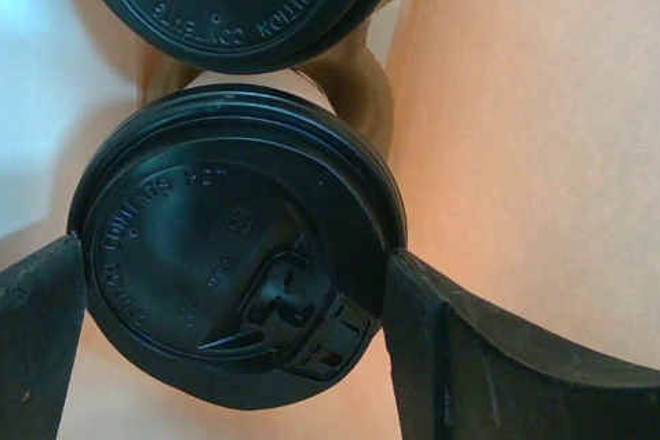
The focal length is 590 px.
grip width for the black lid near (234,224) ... 7.4 centimetres
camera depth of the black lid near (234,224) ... 13.5 centimetres
